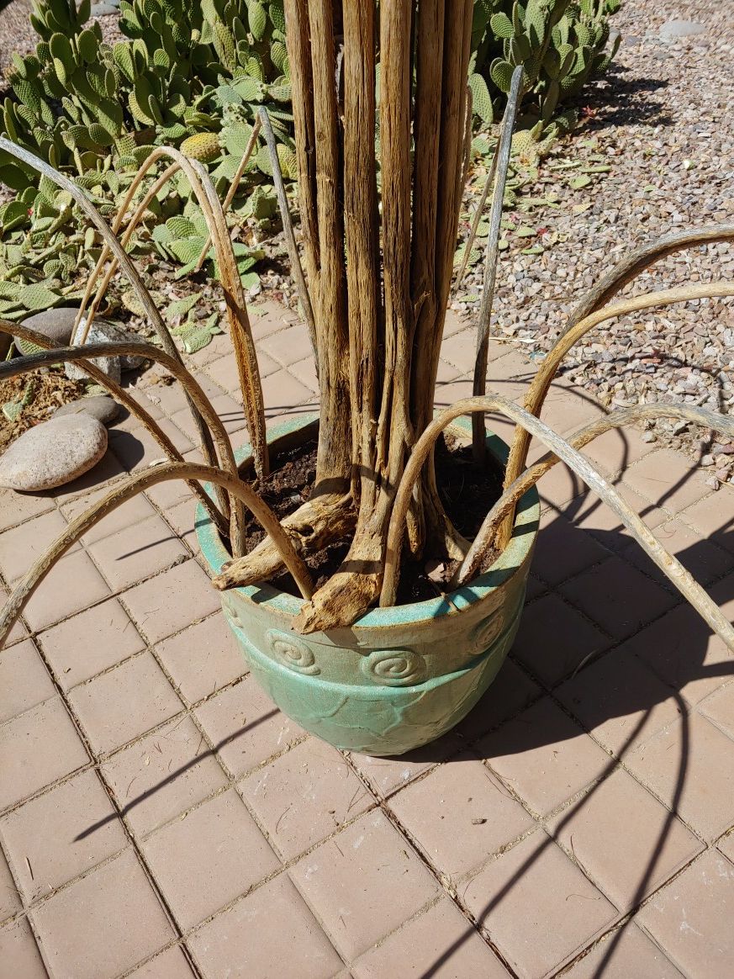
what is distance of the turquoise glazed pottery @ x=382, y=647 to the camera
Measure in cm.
133.2 cm

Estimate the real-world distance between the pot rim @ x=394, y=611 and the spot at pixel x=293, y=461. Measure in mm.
360 mm

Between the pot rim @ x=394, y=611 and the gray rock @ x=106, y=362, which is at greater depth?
the gray rock

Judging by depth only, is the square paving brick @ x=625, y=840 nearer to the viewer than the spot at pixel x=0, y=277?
yes

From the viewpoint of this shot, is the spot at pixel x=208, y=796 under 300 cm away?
yes

